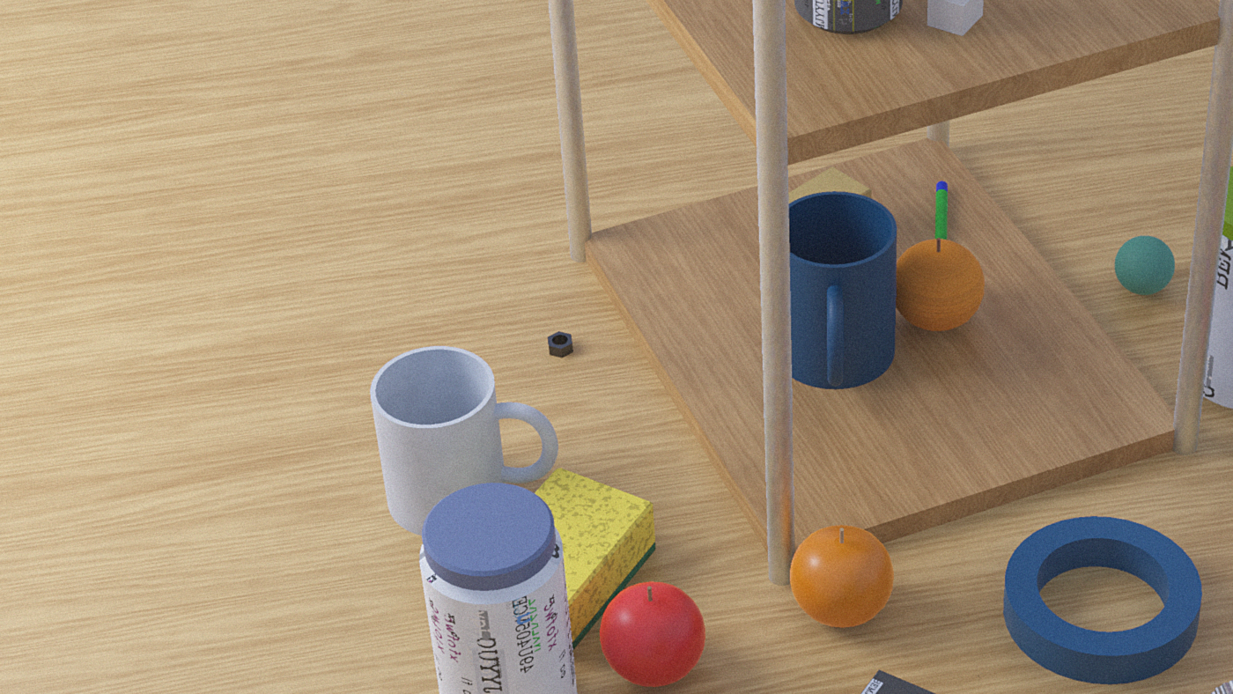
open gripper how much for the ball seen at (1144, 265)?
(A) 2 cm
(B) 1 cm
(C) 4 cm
(C)

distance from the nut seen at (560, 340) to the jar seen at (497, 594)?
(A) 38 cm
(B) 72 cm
(A)

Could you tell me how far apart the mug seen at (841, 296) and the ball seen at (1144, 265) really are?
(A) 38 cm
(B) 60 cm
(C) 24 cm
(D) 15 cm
(C)

